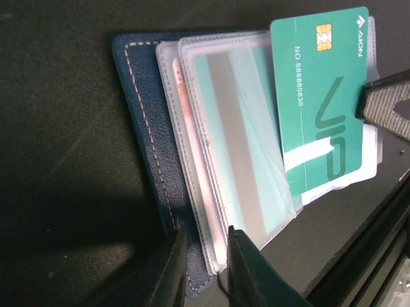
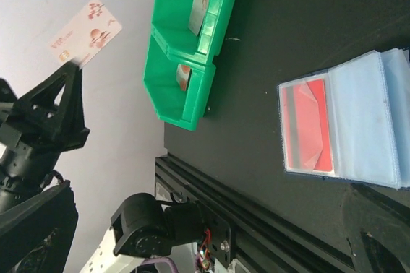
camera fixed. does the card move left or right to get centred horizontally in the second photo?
Right
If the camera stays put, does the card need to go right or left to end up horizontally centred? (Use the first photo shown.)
Left
